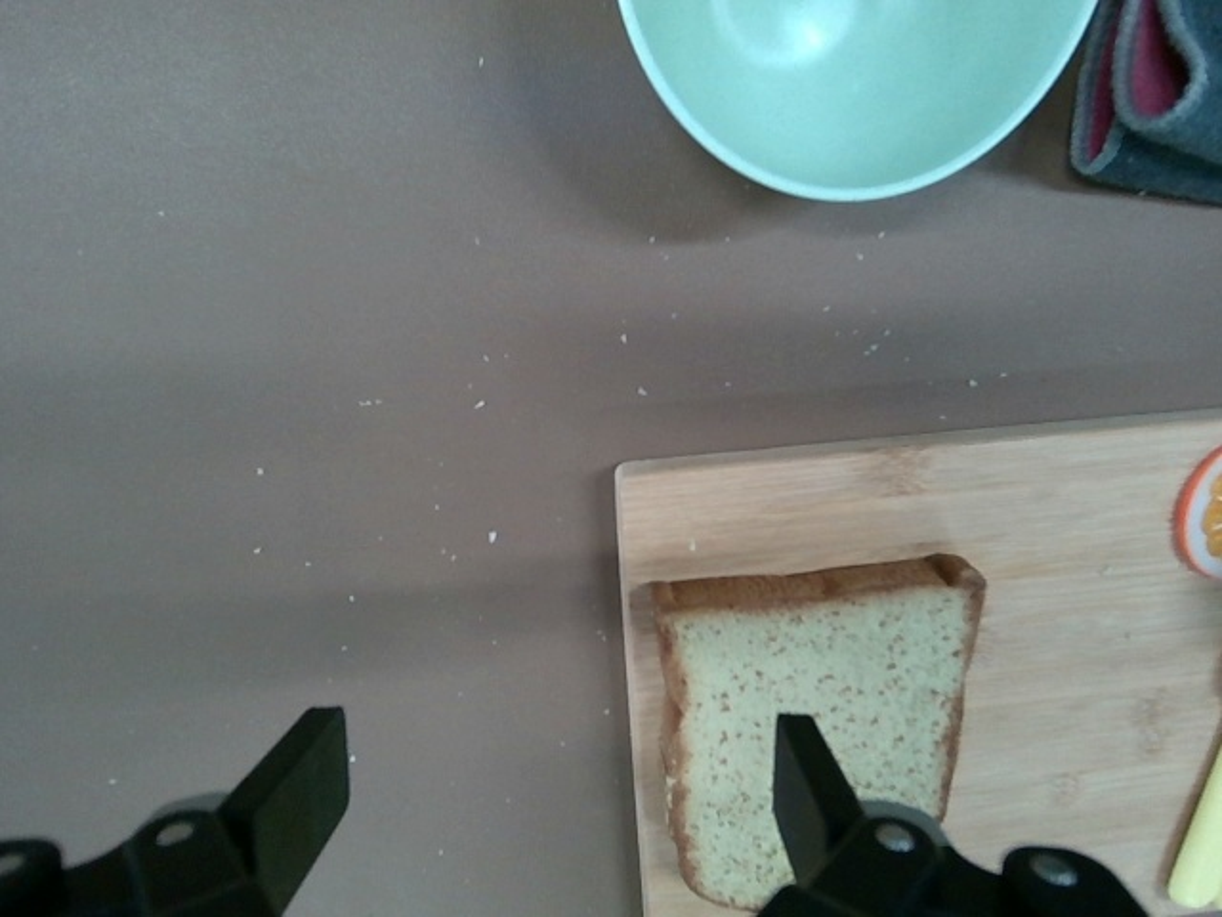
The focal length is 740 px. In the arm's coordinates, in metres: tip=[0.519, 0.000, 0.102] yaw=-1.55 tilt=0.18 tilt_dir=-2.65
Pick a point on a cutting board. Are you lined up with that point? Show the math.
Cutting board: pixel (1093, 717)
Going straight down, the gripper lands at: (557, 545)
Offset right in the picture ≈ 0.212 m
Offset up in the picture ≈ -0.081 m
Picture right, in the arm's axes = (cos(yaw), sin(yaw)) = (cos(-1.55), sin(-1.55)) = (0.021, -1.000)
Picture up, in the arm's axes = (-sin(yaw), cos(yaw)) = (1.000, 0.021)
Move = offset right × picture right + offset up × picture up = 0.212 × (0.021, -1.000) + (-0.081) × (1.000, 0.021) = (-0.077, -0.214) m
Goal = tip + move = (0.519, 0.000) + (-0.077, -0.214) = (0.442, -0.214) m
Distance to move = √((-0.077)² + (-0.214)²) = 0.227 m
Lined up (within 0.02 m)? 0.227 ≥ 0.02, so no
